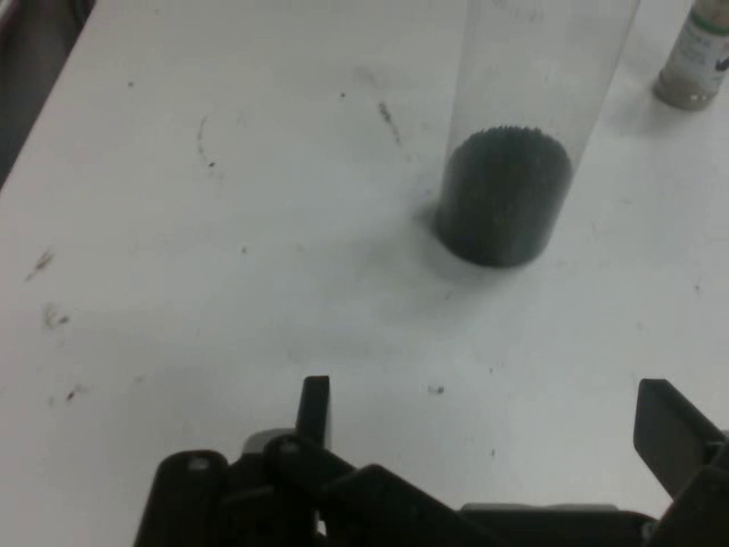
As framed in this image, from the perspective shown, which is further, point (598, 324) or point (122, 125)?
point (122, 125)

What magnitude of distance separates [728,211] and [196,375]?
0.307 meters

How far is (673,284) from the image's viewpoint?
36.5cm

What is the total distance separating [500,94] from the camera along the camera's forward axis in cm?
28.4

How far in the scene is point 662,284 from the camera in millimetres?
365

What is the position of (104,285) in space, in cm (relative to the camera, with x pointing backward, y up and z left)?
(-35.7, -0.6, 13.4)

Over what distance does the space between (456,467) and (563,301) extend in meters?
0.109

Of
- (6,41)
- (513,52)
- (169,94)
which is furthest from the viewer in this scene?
(6,41)

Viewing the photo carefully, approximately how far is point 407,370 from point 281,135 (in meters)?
0.181

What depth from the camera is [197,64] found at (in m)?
0.470

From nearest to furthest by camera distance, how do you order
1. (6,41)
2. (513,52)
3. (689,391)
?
(513,52) → (689,391) → (6,41)

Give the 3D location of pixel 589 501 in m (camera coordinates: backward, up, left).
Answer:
(-0.294, -0.097, -0.095)

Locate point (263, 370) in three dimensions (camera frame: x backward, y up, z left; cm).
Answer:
(-32.9, -4.7, 4.8)

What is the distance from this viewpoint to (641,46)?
1.611 feet

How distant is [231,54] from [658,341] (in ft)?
1.080

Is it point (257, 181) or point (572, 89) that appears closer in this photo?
point (572, 89)

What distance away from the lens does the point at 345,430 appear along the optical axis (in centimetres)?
31.1

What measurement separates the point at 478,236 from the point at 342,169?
0.102m

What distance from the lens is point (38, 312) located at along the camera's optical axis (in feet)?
1.135

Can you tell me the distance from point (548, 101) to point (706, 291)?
15.4 centimetres

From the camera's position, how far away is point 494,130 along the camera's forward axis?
0.301 metres

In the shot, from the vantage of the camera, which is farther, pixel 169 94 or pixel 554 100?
pixel 169 94

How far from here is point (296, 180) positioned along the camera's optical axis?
1.331ft
